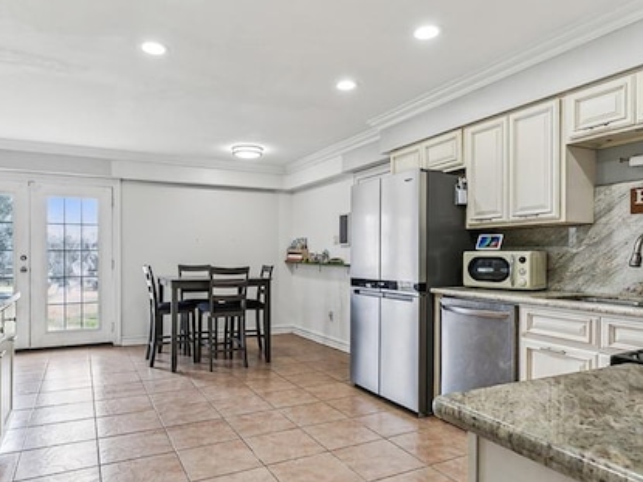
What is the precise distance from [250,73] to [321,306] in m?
3.59

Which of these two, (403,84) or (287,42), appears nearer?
(287,42)

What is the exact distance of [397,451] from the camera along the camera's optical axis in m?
2.74

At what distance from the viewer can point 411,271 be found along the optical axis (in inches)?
138

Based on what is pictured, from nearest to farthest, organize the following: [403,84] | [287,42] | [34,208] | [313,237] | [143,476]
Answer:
1. [143,476]
2. [287,42]
3. [403,84]
4. [34,208]
5. [313,237]

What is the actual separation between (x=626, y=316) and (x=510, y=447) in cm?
205

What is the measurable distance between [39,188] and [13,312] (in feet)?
9.68

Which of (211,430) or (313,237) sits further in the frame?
(313,237)

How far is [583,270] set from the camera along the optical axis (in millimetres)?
3169

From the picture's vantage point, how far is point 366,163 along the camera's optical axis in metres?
5.11

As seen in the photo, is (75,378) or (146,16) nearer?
(146,16)

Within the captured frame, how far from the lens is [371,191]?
3.90 meters

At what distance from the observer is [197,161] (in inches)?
243

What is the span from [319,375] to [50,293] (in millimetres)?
3417

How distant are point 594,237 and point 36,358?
17.6 feet

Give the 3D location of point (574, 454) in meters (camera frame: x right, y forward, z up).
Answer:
(0.34, 0.63, -0.29)

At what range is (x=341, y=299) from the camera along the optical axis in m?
5.85

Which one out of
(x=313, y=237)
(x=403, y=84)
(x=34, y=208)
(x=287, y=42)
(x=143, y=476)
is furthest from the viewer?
(x=313, y=237)

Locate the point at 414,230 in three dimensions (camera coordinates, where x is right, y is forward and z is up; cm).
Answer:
(67, 347, 7)

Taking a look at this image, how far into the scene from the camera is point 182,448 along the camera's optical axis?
274 centimetres

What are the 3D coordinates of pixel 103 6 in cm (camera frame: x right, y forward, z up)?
(-113, 244, 121)

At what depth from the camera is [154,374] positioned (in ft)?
14.5

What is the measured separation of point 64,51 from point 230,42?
107 centimetres
